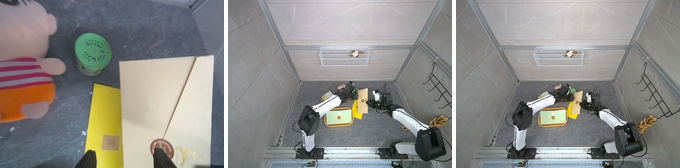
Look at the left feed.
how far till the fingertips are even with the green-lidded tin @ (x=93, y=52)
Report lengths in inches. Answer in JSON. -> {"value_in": 7.0}
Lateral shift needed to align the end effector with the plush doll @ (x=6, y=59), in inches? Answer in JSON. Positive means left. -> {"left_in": 6.2}
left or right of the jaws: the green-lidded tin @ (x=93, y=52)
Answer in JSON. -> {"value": "left"}
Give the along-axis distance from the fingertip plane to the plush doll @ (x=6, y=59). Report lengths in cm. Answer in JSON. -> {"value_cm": 10.0}
